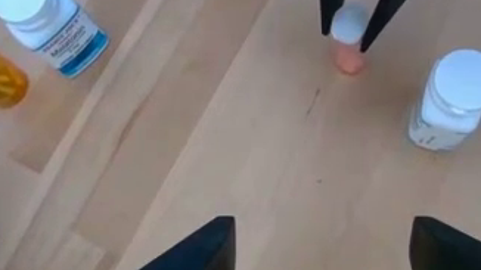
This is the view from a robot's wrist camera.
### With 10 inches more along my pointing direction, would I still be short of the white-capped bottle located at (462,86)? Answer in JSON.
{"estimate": false}

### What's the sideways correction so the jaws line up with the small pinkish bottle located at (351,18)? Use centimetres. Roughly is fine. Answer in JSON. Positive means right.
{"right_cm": 4}

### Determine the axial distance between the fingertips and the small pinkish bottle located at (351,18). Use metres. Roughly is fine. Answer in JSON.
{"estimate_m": 0.24}

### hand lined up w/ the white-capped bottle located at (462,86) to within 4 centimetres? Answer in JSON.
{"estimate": false}

